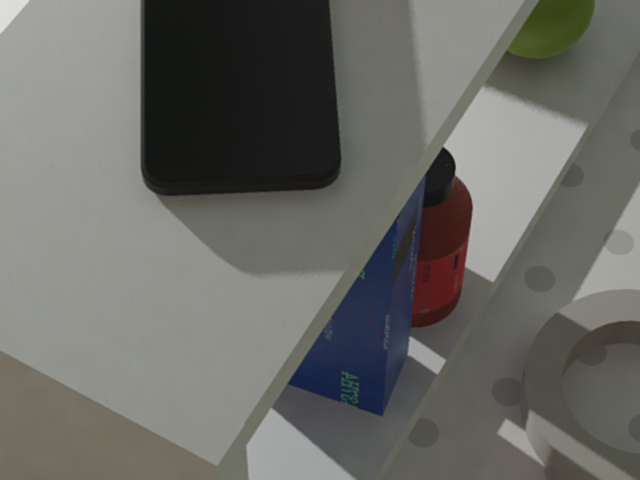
(1) In this picture, how far from the camera is point (412, 325) in cm? Leave out the unit.
Solution: 87.9
(2) Estimate how far from the lens point (482, 192) is. (Unit: cm) Leave out the unit.
Solution: 92.8
(3) What depth would a depth sensor at the camera report for point (307, 363) in cm? Leave out the unit.
Solution: 83.5
(4) Checking: how far is point (506, 144) from my camera right now in cm? Leave out the unit.
Solution: 94.5
